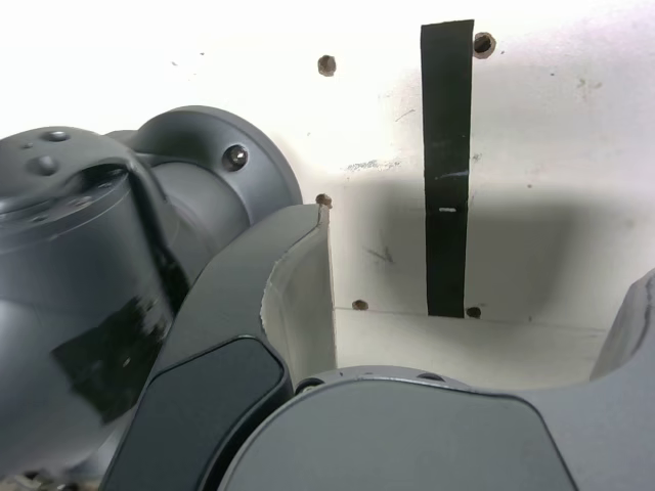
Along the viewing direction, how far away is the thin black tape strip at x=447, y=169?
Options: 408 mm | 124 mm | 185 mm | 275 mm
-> 185 mm
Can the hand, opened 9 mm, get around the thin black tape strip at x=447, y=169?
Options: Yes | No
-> No
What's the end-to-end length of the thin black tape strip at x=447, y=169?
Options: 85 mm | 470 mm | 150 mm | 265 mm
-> 150 mm
